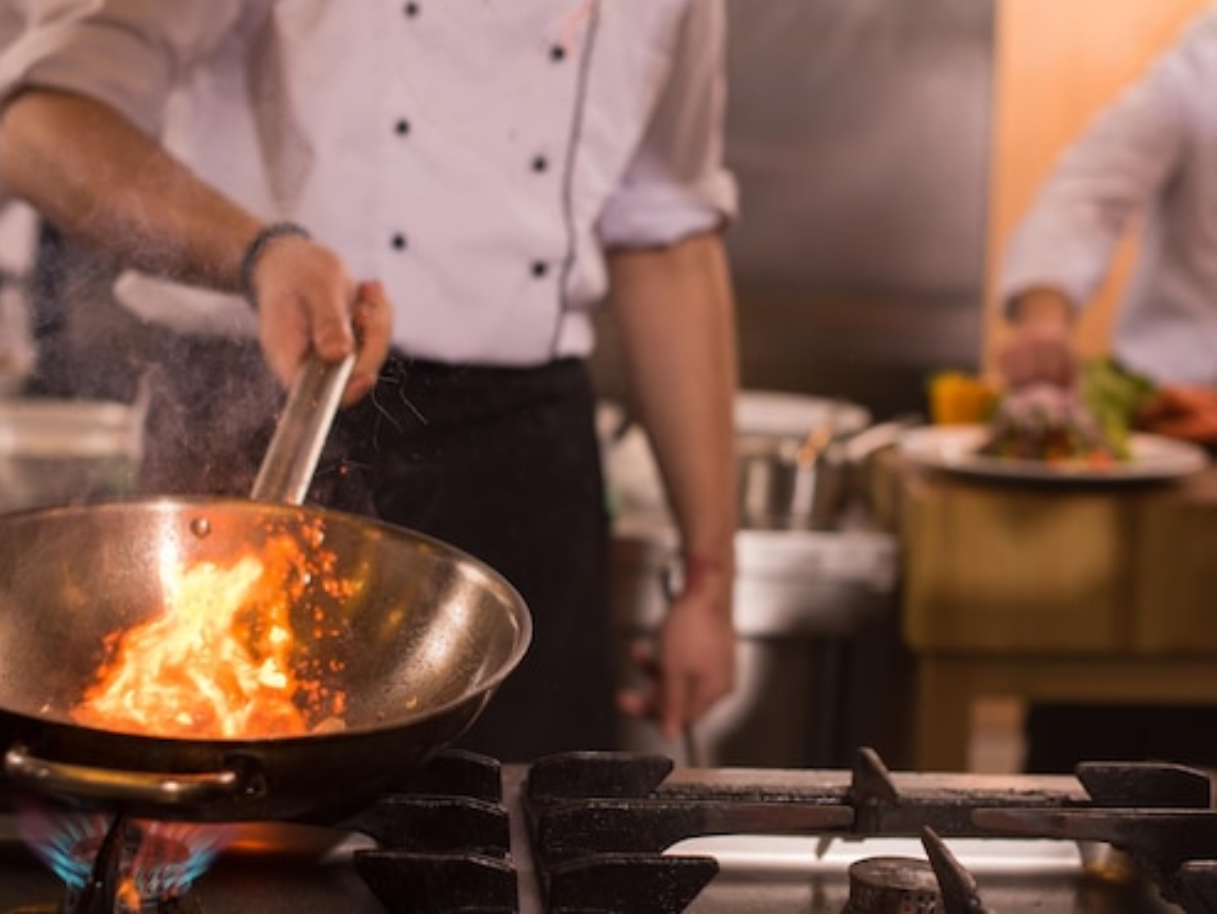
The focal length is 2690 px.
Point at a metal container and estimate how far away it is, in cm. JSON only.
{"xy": [777, 646], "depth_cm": 256.1}
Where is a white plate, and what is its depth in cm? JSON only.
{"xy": [989, 466], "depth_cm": 250.8}
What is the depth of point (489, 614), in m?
1.636
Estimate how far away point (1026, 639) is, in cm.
248.8
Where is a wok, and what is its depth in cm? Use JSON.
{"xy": [107, 577], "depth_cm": 167.6}
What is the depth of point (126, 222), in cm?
190.5
